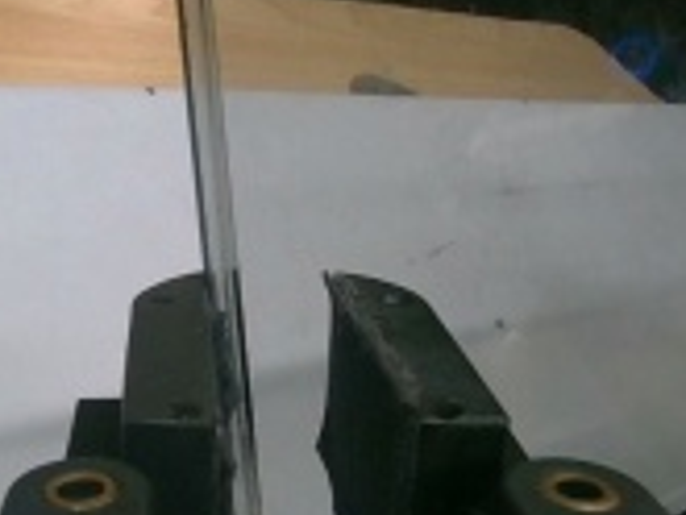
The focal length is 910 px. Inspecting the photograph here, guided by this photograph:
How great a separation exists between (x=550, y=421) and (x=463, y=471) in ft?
0.325

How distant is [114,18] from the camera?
33.8 cm

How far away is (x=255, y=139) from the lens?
10.7 centimetres

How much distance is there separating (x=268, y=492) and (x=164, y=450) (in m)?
0.027

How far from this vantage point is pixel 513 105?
0.161m

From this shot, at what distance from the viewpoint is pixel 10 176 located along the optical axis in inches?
8.41

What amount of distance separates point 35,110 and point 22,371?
91mm

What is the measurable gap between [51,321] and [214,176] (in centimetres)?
10.1

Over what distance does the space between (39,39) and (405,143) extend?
8.41 inches

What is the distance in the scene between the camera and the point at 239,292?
0.331ft

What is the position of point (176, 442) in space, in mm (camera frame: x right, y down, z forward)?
(-14, 16, 76)

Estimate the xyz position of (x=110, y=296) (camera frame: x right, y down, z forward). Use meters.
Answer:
(-0.054, 0.009, 0.202)

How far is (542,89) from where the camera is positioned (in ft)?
0.555

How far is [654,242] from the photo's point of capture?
0.651 feet

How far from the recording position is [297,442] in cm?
10.5

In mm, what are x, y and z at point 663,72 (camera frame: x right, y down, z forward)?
(62, -36, 199)

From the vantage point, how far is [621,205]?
190mm
